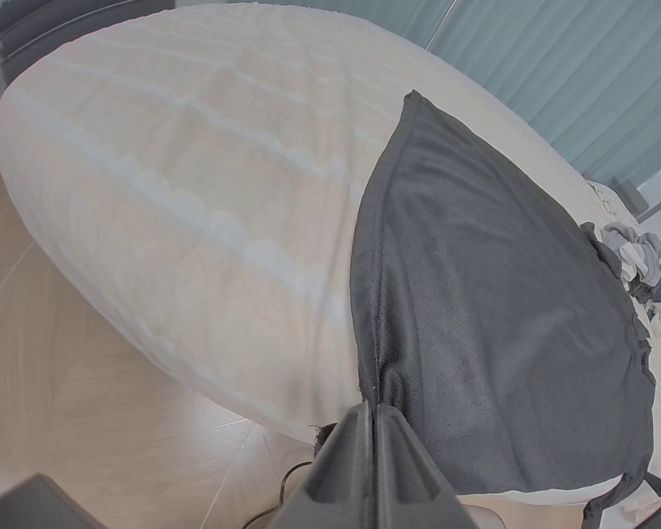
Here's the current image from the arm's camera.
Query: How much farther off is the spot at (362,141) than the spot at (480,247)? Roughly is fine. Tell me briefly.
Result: With the spot at (480,247) set to zero depth, the spot at (362,141) sits at 3 centimeters.
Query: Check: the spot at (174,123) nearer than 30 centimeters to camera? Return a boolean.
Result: true
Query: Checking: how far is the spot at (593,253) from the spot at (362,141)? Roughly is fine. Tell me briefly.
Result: Measured in 3D, the distance from the spot at (593,253) to the spot at (362,141) is 43 centimeters.
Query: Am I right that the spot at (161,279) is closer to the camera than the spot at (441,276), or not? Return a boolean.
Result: true
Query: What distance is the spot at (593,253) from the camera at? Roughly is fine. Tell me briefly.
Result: In camera coordinates, the spot at (593,253) has a depth of 26 centimeters.
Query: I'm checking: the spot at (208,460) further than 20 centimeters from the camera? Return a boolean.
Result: true
